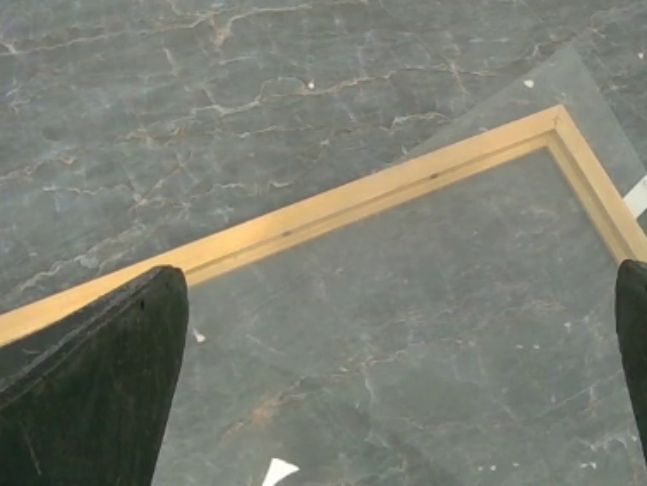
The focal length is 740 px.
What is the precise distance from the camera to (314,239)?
0.470 m

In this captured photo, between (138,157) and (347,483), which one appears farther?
(138,157)

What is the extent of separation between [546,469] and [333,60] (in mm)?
301

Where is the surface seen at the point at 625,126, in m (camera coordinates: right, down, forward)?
(0.219, -0.084, 0.511)

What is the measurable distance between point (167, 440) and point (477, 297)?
198mm

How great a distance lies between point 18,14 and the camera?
0.519 metres

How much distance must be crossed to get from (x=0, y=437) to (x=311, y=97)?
43.7cm

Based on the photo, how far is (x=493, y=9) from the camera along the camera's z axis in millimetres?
543

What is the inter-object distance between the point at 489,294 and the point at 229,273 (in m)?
0.161

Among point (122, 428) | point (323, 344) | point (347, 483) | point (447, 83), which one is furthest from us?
point (447, 83)

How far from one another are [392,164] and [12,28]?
27.2 cm

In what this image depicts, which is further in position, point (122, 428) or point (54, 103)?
point (54, 103)

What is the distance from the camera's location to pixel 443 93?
514 mm

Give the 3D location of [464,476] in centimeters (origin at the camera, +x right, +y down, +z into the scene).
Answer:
(8.1, 13.2, 42.3)

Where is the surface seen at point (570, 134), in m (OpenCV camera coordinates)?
(0.170, -0.074, 0.491)

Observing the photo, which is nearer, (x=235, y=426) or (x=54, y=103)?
(x=235, y=426)

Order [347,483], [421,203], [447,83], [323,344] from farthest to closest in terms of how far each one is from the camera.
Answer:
[447,83]
[421,203]
[323,344]
[347,483]

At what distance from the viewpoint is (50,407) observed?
0.098m

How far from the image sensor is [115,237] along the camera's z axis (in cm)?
46.4

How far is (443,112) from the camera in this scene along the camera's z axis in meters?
0.508

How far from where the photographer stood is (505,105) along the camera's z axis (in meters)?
0.512

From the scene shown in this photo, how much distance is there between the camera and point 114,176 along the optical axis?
18.87 inches

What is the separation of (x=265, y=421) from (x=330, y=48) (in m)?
0.257
